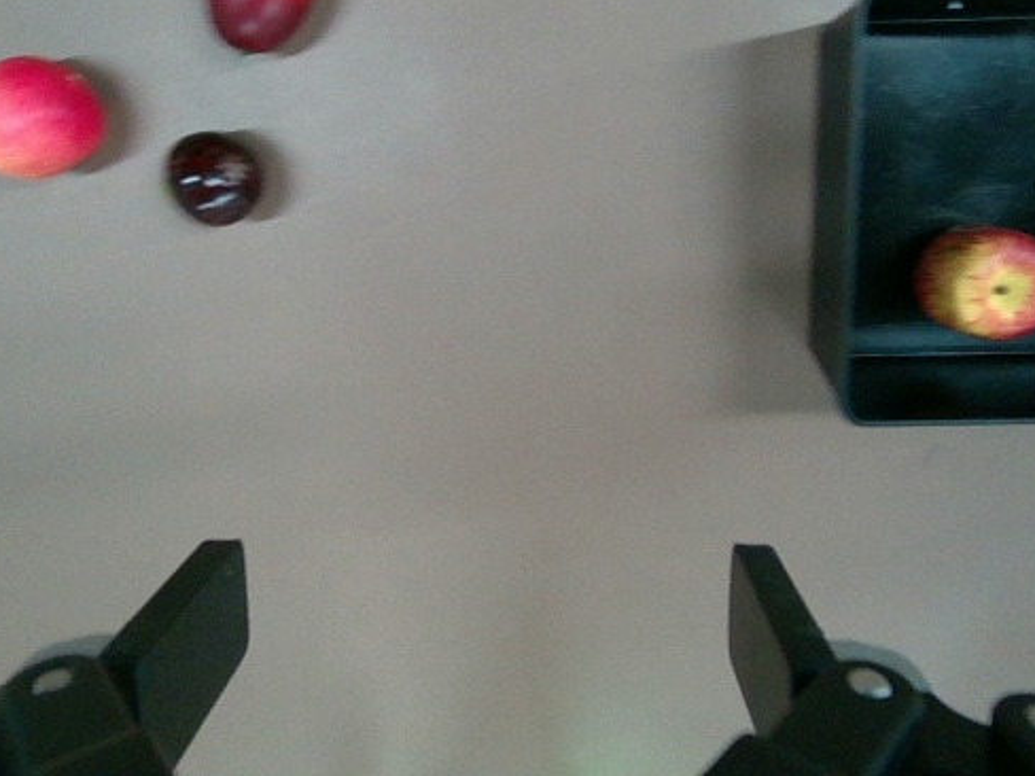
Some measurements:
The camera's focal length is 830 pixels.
(1) What's the small dark round fruit at column 215, row 172's width in millimetres? Reply in plain English.
Solution: 60 millimeters wide.
(2) Not the pixel distance, the real one: how far is the apple at column 987, row 278 from the box at column 959, row 119 in millimetres? Reply in plain English.
Solution: That's roughly 112 millimeters.
